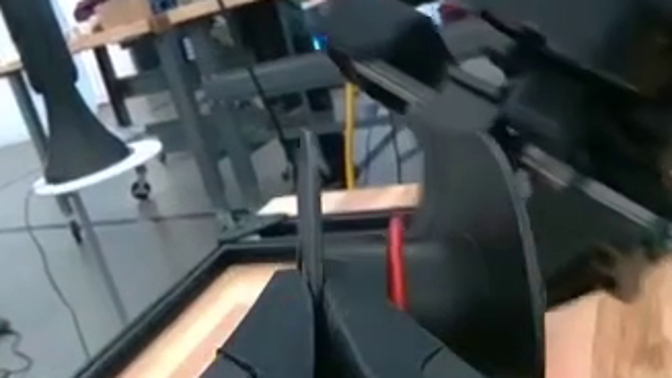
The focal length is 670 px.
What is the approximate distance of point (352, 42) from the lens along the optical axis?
9.17 inches

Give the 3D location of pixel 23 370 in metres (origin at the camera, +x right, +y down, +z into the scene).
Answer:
(-1.056, 0.616, 2.142)

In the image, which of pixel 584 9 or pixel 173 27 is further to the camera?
pixel 173 27

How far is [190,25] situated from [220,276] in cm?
205.8

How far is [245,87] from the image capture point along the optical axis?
2.511 metres

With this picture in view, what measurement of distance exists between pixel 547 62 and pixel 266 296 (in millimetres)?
134

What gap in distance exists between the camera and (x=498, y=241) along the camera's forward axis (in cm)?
12.3

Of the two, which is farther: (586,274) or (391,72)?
(391,72)

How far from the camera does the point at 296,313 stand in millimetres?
83

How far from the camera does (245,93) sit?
2529 mm

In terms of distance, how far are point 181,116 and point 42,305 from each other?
978 mm

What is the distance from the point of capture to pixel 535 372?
0.355 feet

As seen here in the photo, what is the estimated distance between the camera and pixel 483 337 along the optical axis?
120 millimetres

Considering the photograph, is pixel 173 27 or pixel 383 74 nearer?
pixel 383 74

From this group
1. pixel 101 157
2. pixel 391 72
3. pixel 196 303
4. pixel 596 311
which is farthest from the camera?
pixel 101 157

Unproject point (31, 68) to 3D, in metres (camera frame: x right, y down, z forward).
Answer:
(-0.854, -0.338, 1.772)

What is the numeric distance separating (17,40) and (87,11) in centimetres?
107.0

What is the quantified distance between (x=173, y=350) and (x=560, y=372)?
0.308m

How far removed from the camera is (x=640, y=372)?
0.412 m

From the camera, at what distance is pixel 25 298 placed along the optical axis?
2732mm

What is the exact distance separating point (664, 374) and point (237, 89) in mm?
2242

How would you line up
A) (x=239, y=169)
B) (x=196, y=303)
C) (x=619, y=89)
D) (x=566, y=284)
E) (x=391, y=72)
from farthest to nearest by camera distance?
(x=239, y=169)
(x=196, y=303)
(x=391, y=72)
(x=566, y=284)
(x=619, y=89)

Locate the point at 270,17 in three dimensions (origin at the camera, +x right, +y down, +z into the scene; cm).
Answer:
(-26.6, -67.7, 260.4)
